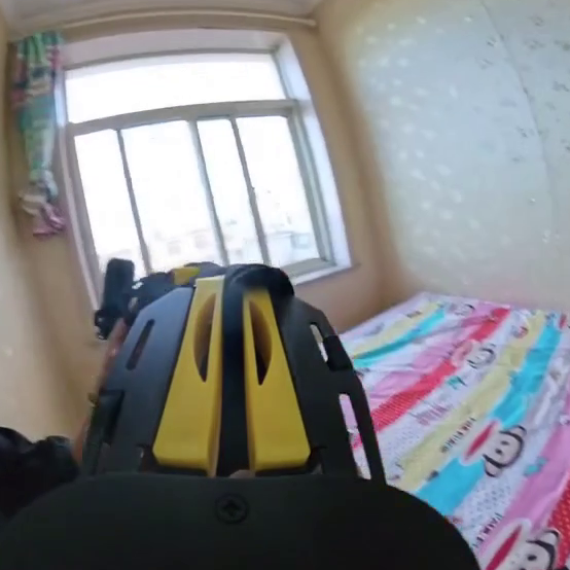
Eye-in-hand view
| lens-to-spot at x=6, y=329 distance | 3 ft |
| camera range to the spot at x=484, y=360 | 3 ft |
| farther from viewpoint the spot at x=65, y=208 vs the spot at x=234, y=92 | the spot at x=234, y=92 |
